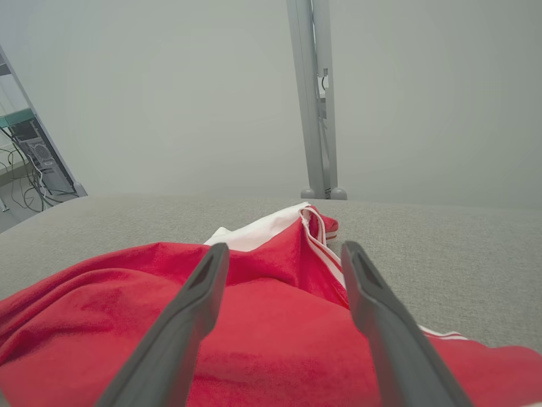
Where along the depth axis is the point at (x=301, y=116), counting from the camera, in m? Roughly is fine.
About 0.61 m.
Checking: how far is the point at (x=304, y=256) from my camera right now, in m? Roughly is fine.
About 0.23 m.
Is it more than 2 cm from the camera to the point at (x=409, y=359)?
Yep.
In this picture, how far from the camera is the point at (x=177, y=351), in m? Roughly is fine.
About 0.07 m.
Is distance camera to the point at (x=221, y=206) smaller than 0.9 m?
Yep.
